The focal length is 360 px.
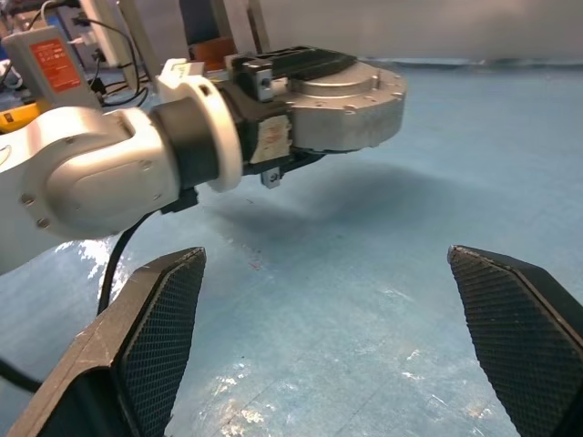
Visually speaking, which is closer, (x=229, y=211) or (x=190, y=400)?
(x=190, y=400)

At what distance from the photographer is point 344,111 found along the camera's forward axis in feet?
0.672

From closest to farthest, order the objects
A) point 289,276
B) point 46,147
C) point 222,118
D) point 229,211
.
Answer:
point 46,147, point 222,118, point 289,276, point 229,211

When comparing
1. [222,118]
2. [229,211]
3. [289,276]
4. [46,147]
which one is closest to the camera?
[46,147]

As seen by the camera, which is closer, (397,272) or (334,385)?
(334,385)

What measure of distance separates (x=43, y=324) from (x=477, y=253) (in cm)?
28.8

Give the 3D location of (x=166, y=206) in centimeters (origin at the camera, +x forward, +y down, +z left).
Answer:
(21.0, -0.7, 7.0)

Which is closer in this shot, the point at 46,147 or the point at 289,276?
the point at 46,147

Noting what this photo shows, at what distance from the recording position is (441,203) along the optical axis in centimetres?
26.8

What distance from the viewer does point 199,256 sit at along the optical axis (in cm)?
9.9

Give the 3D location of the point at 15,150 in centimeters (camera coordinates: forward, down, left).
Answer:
(15.4, -3.0, 11.7)

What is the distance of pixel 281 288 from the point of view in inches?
9.08

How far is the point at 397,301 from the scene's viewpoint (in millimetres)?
201

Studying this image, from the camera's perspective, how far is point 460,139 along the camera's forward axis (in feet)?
1.138

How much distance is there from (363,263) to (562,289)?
16.3 cm

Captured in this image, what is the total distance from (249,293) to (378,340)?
88mm

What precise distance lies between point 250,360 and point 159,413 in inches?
4.88

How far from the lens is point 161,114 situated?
0.613 ft

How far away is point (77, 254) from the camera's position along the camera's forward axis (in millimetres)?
329

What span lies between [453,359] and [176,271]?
143mm

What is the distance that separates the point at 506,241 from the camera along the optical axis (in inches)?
8.69

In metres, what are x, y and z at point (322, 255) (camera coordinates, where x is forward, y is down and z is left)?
(0.248, 0.025, -0.025)

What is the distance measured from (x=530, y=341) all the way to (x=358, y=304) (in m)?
0.139
